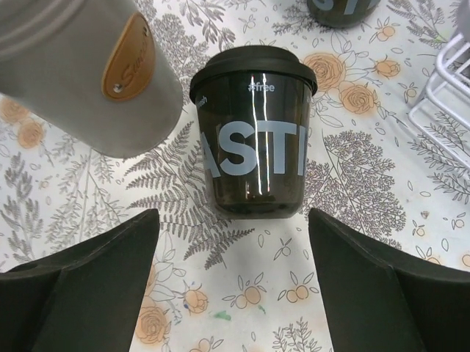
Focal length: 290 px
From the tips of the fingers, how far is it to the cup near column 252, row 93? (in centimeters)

7.4

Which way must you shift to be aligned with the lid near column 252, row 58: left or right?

right

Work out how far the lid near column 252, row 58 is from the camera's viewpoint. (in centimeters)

17.1

